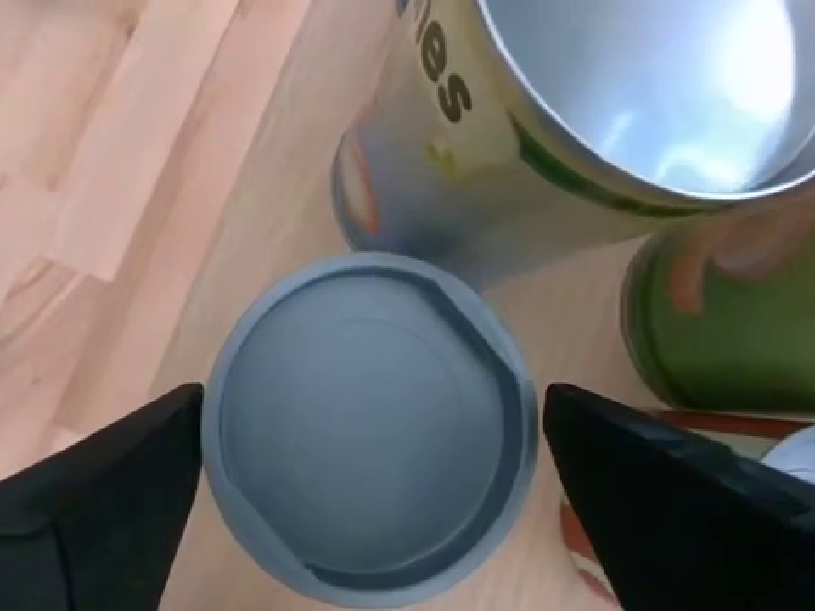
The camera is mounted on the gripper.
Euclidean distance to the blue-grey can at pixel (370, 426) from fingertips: 0.6 centimeters
